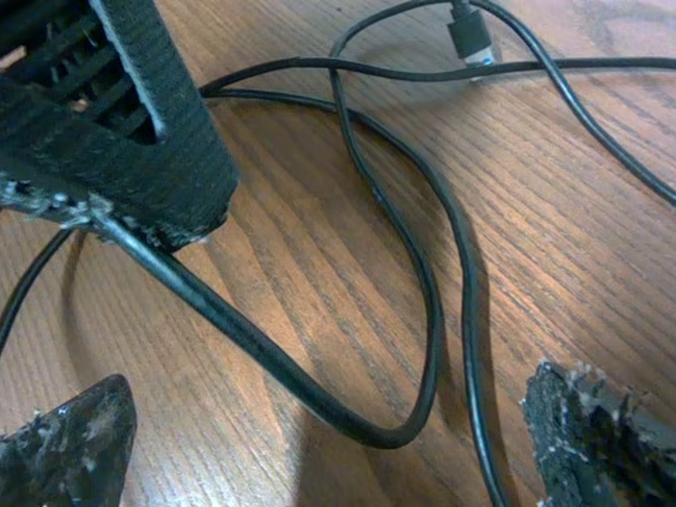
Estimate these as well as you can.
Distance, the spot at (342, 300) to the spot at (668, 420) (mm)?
~107 mm

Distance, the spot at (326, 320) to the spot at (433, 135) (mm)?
~100 mm

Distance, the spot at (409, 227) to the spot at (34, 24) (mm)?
~144 mm

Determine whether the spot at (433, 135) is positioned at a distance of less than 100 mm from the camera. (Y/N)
N

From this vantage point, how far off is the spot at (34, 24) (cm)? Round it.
~6 cm

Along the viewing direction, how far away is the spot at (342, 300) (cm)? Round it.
~17 cm

